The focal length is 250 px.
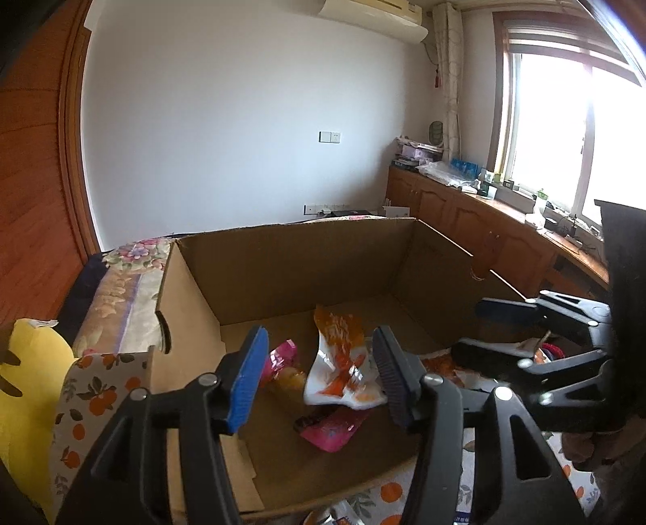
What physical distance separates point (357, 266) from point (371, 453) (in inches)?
8.75

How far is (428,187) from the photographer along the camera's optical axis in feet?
5.317

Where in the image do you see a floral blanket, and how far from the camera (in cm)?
(121,290), 61.0 cm

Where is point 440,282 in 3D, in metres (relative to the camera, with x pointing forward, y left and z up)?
(0.288, -0.150, -0.018)

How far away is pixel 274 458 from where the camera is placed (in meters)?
0.162

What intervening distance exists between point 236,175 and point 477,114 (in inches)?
75.26

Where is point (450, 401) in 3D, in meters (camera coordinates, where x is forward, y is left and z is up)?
(0.060, -0.039, -0.041)

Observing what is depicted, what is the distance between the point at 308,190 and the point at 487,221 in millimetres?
1327

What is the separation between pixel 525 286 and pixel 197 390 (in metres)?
1.487

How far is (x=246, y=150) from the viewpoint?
1.561 meters

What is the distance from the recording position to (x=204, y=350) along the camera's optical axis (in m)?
0.200

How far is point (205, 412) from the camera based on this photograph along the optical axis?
59mm

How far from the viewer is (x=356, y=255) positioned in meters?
0.309

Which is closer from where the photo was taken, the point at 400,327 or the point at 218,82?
the point at 400,327

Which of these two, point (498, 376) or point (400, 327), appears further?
point (400, 327)

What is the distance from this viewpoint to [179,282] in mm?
192

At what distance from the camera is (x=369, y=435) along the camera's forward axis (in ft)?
0.612

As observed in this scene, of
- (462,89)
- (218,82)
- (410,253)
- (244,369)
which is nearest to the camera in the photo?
(244,369)

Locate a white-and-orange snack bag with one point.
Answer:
(339, 363)

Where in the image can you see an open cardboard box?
(282, 274)
